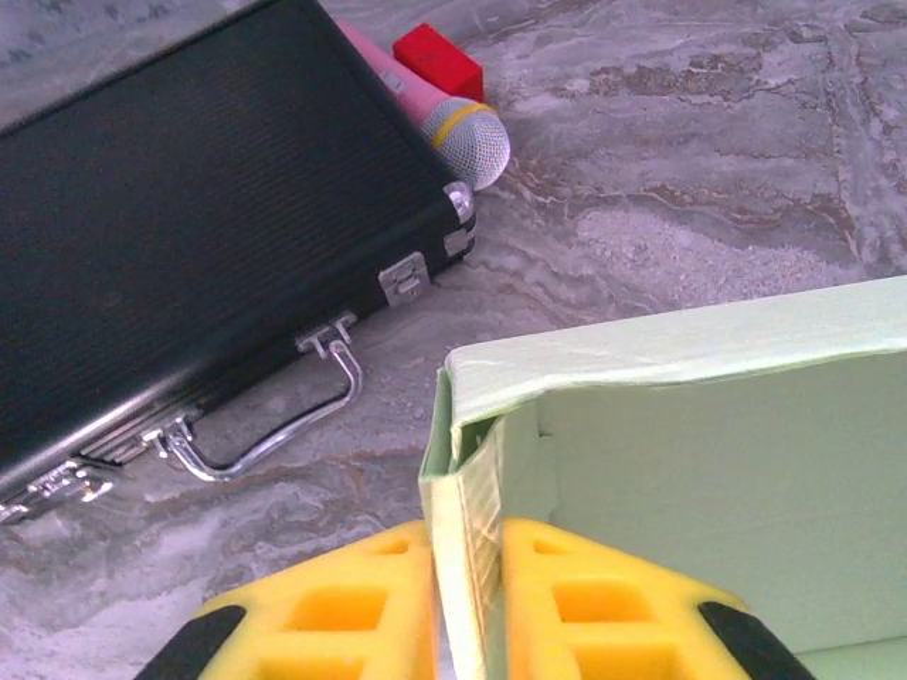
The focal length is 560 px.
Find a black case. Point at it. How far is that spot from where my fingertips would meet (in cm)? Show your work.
Where the fingertips would meet: pixel (468, 550), depth ≈ 9.3 cm
Black case: pixel (218, 206), depth ≈ 29.1 cm
Ahead = object depth − fingertip depth = 29.1 − 9.3 = 19.8 cm
Right of the fingertips ≈ -12.8 cm
Down from the fingertips ≈ -10.6 cm
Straight-line distance = √(ahead² + right² + down²) = √(19.8² + (-12.8)² + (-10.6)²) = 25.9 cm
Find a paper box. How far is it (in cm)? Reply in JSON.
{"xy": [723, 442], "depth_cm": 15.3}
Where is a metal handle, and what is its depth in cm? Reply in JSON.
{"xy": [175, 439], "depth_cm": 28.5}
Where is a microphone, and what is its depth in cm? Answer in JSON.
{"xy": [464, 128], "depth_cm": 31.7}
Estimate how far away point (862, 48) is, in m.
0.382
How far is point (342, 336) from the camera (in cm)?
29.9
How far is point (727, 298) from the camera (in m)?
0.325
